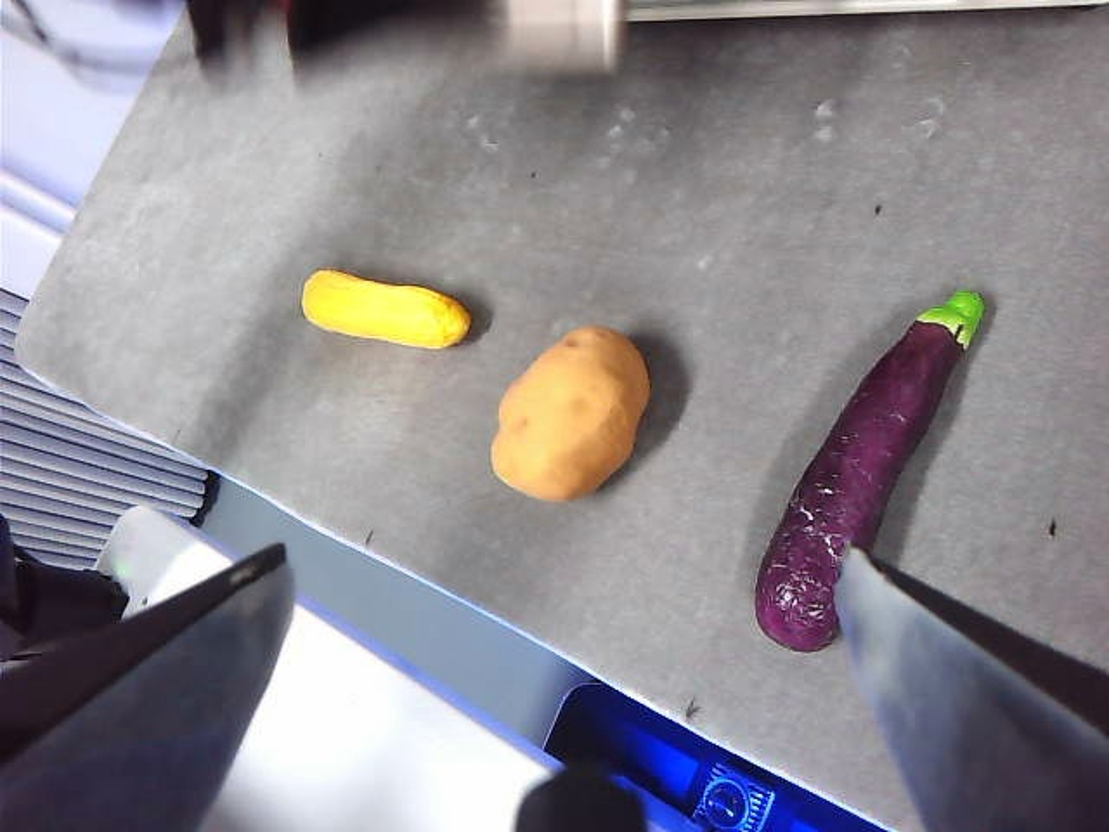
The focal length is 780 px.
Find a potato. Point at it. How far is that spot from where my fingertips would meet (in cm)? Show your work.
Where the fingertips would meet: pixel (568, 564), depth ≈ 13.4 cm
Potato: pixel (572, 411), depth ≈ 36.0 cm
Forward = object depth - fingertip depth = 36.0 - 13.4 = 22.6 cm
Right of the fingertips ≈ 0.2 cm
Down from the fingertips ≈ -2.7 cm
Total distance = sqrt(forward^2 + right^2 + down^2) = sqrt(22.6^2 + 0.2^2 + (-2.7)^2) = 22.8 cm
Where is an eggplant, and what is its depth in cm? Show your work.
Location: (841, 494)
Edge pixels: (777, 642), (931, 309)
Size in the image = sqrt((931 - 777)^2 + (642 - 309)^2) = 367 px
Actual size ≈ 15.2 cm
Distance from the camera = focal length * actual size / size in the image = 780 * 15.2 / 367 = 32.3 cm
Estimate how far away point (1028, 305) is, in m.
0.329
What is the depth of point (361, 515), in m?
0.479
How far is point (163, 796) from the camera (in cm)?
9.3
